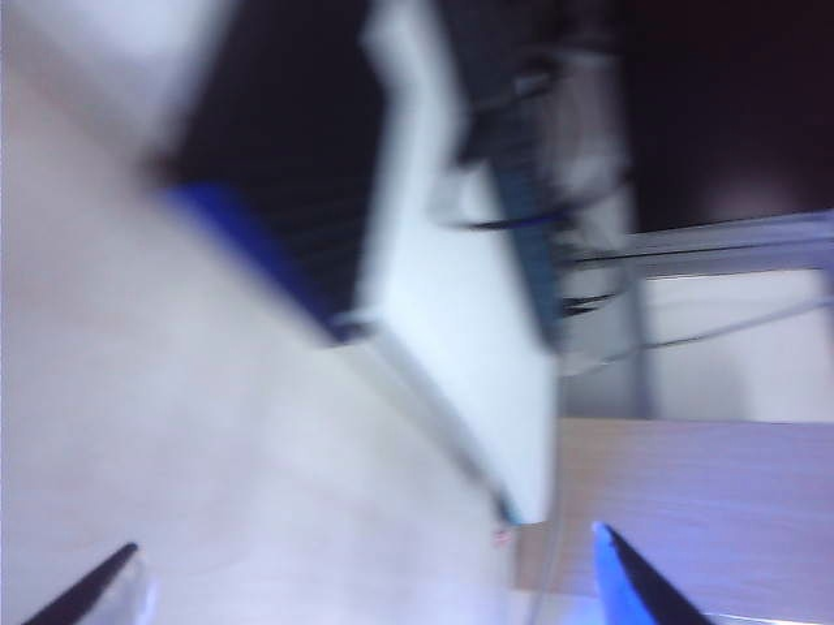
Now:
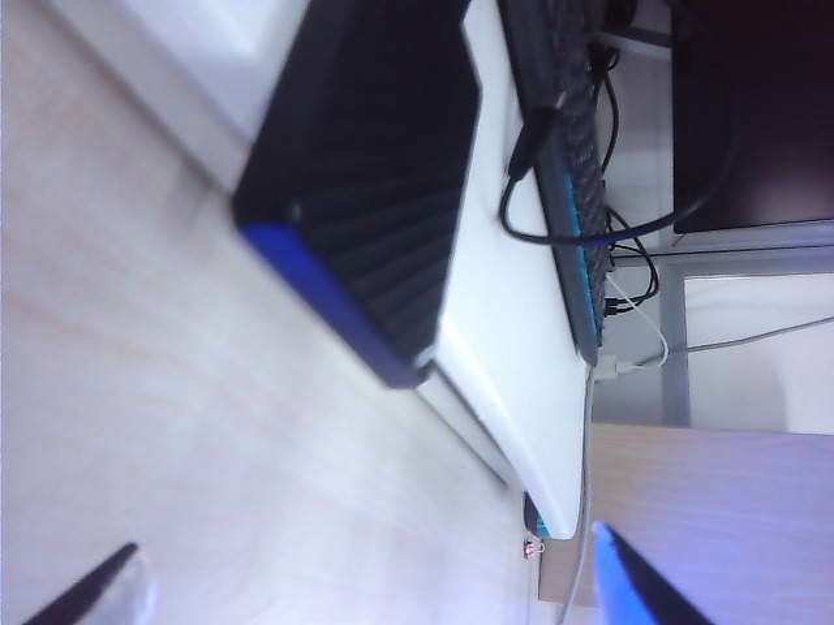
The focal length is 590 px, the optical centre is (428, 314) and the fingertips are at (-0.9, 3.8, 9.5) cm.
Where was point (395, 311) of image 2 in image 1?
[334, 266]
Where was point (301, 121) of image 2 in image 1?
[232, 104]
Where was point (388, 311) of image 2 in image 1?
[327, 265]
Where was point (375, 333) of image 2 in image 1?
[315, 283]
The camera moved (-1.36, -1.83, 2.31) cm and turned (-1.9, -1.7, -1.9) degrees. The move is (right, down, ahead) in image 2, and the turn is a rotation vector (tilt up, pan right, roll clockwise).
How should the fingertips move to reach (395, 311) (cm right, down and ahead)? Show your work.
Match in image 1: (334, 266)
Lens distortion: small
Corrected for the turn = (334, 266) rotated by (1.9, 1.7, 1.9) degrees = (354, 244)
Parallax in y = 244 - 311 = -67 px
Pixels from centre = 244 - 314 = -70 px
Depth = (focal length * move down - pixels from centre * move ahead) / parallax = (590 * (-1.83) - (-70) * 2.31) / (-67) = (-1079.7 - (-161.7)) / (-67) = -918 / (-67) = 13.7 cm
Right of the camera = (x - centre x) * depth / focal length = (395 - 428) * 13.7 / 590 = -0.8 cm
Down from the camera = (y - centre y) * depth / focal length = (311 - 314) * 13.7 / 590 = -0.1 cm
From the fingertips = (right, down, depth) - fingertips = (-0.8, -0.1, 13.7) - (-0.9, 3.8, 9.5) = (0.1, -3.9, 4.2) cm
If I closed now, would that point be between the fingertips? no
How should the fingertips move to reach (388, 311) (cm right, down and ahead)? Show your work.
Match in image 1: (327, 265)
Lens distortion: small
Corrected for the turn = (327, 265) rotated by (1.9, 1.7, 1.9) degrees = (347, 242)
Parallax in y = 242 - 311 = -69 px
Pixels from centre = 242 - 314 = -72 px
Depth = (focal length * move down - pixels from centre * move ahead) / parallax = (590 * (-1.83) - (-72) * 2.31) / (-69) = (-1079.7 - (-166.32)) / (-69) = -913.38 / (-69) = 13.2 cm
Right of the camera = (x - centre x) * depth / focal length = (388 - 428) * 13.2 / 590 = -0.9 cm
Down from the camera = (y - centre y) * depth / focal length = (311 - 314) * 13.2 / 590 = -0.1 cm
From the fingertips = (right, down, depth) - fingertips = (-0.9, -0.1, 13.2) - (-0.9, 3.8, 9.5) = (0.0, -3.9, 3.7) cm
If I closed now, would that point be between the fingertips? no
